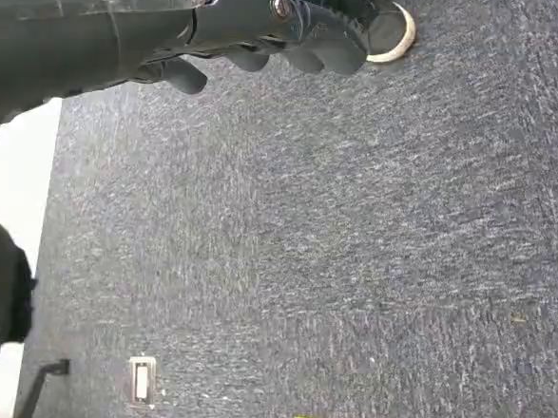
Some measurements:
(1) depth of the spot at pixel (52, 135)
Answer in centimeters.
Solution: The camera is 166.1 cm from the spot at pixel (52, 135).
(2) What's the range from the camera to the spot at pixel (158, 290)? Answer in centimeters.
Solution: 96.0 cm from the camera.
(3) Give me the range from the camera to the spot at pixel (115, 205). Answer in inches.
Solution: That's 46.6 in.
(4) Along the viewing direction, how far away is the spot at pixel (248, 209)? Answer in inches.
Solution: 31.6 in.
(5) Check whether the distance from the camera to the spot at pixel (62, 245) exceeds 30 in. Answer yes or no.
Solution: Yes
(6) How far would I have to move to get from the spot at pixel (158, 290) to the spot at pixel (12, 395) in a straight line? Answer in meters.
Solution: I get 0.924 m.
